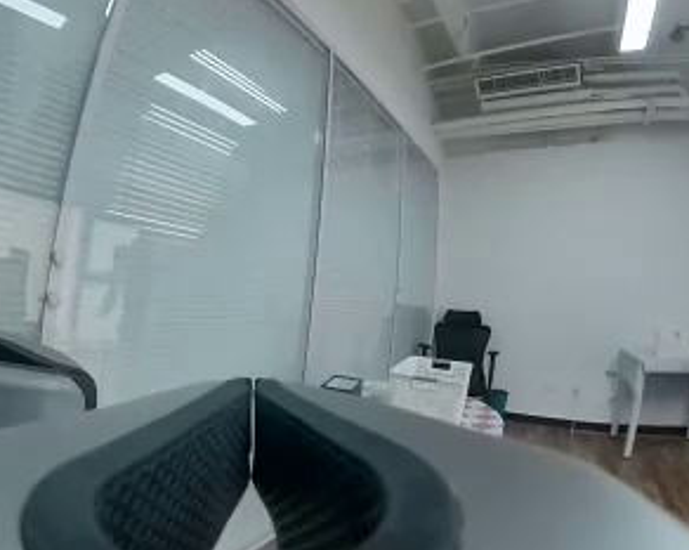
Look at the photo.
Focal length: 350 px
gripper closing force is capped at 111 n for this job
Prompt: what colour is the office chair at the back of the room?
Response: the office chair is black.

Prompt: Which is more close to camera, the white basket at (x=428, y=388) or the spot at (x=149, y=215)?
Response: The spot at (x=149, y=215)

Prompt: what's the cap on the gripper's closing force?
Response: the closing force is capped at 111 n.

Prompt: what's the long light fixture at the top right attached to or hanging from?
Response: the ceiling

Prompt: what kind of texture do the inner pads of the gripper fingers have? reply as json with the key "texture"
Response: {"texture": "bumpy grid"}

